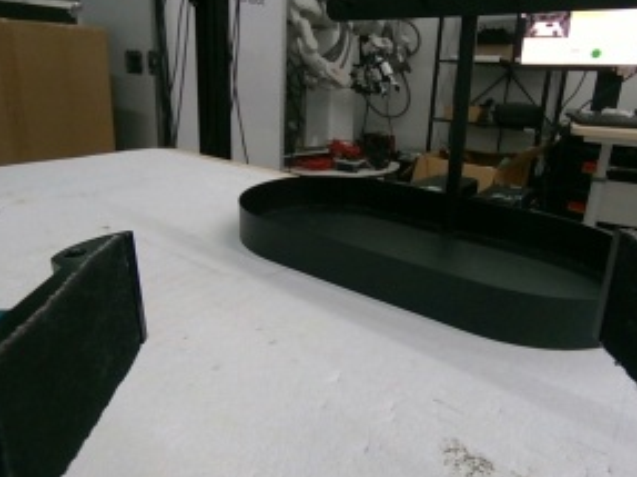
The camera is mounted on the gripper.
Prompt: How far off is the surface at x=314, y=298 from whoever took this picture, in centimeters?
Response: 29.0

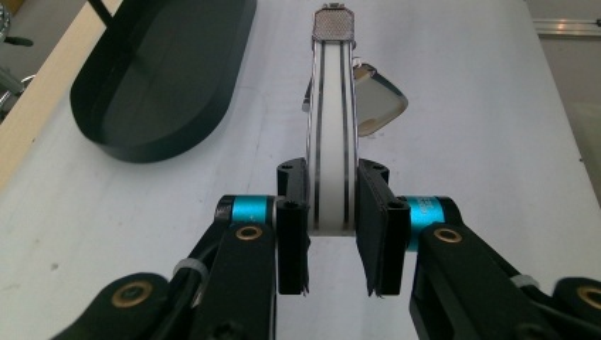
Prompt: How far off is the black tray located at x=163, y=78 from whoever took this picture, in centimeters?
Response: 33.7

